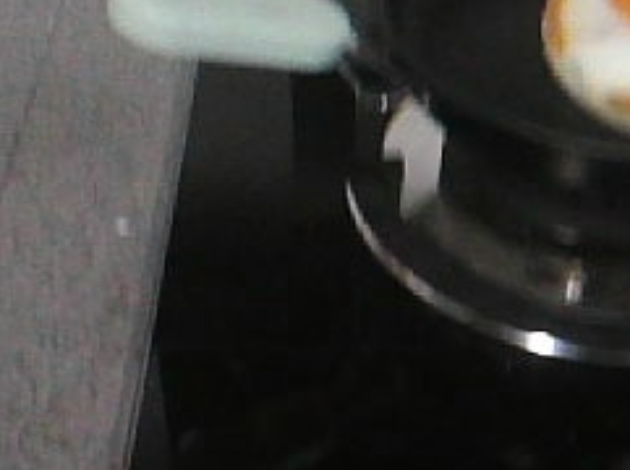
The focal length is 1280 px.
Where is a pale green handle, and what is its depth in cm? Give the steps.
Position in the image: (171, 6)
Endpoints: (108, 0), (354, 33)
Size in pixels = √((354 − 108)² + (33 − 0)²) = 248 px
True size ≈ 6.5 cm
Distance = focal length × true size / size in pixels = 1280 × 6.5 / 248 = 33.5 cm
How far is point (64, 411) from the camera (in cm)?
37.5
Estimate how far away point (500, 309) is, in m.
0.390
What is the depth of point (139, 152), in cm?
45.8
